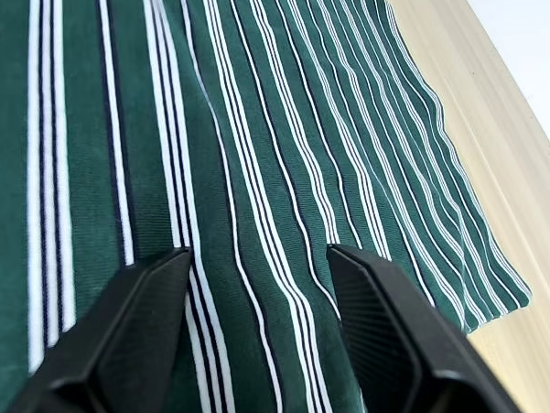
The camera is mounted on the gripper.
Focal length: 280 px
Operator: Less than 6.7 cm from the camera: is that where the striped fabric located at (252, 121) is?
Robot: nope
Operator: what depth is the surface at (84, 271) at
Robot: 8.2 cm
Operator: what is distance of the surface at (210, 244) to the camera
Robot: 10.6 cm
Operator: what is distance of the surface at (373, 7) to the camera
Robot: 31.5 cm
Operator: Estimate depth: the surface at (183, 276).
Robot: 8.9 cm
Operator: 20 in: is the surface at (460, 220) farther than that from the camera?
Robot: nope
